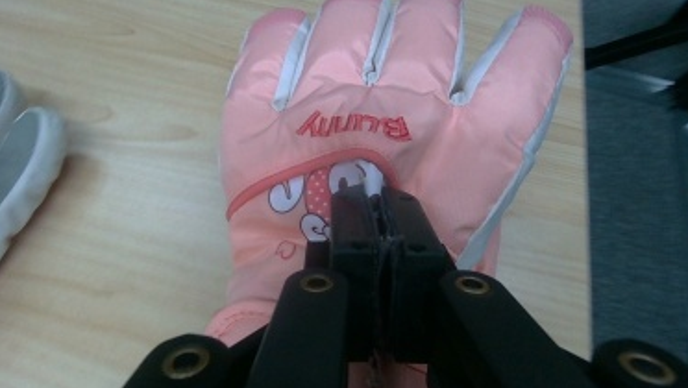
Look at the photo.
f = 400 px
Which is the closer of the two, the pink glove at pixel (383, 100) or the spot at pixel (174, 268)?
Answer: The pink glove at pixel (383, 100)
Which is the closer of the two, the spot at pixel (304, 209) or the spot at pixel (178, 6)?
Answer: The spot at pixel (304, 209)
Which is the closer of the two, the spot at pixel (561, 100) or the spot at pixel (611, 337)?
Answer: The spot at pixel (561, 100)
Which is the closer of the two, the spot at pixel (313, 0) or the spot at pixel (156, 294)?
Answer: The spot at pixel (156, 294)
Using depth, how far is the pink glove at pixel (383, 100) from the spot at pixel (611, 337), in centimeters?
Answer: 91.5 cm
